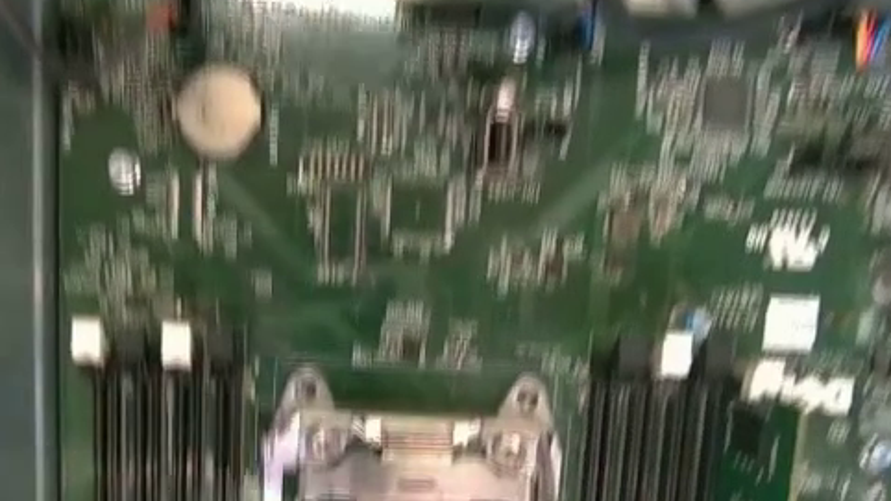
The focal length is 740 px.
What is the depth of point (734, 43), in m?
0.18
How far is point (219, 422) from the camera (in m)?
0.19
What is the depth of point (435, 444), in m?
0.18
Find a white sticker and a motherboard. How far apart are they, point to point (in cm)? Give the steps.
White sticker: at (790, 318), depth ≈ 18.6 cm
Motherboard: at (605, 281), depth ≈ 18.5 cm
Offset across the image ≈ 4.9 cm
Depth offset = 18.6 - 18.5 = 0.1 cm
Total distance = sqrt(offset across the image^2 + depth offset^2) = sqrt(4.9^2 + 0.1^2) = 4.9 cm
